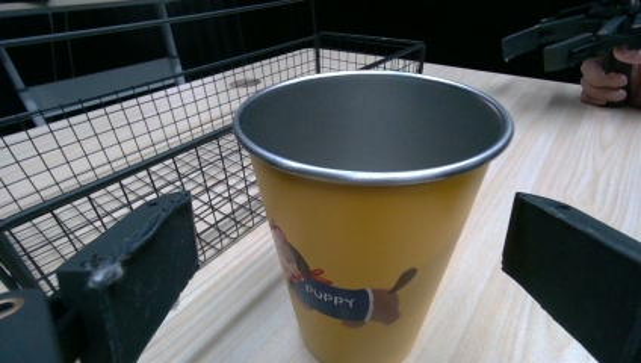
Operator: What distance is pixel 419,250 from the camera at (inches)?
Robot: 3.7 inches
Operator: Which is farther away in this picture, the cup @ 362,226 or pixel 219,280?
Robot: Pixel 219,280
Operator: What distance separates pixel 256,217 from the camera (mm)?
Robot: 240 millimetres
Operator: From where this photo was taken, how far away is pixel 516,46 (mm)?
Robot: 388 millimetres
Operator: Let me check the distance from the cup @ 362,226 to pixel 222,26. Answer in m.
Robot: 2.769 metres
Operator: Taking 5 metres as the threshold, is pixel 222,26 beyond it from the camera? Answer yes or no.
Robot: No
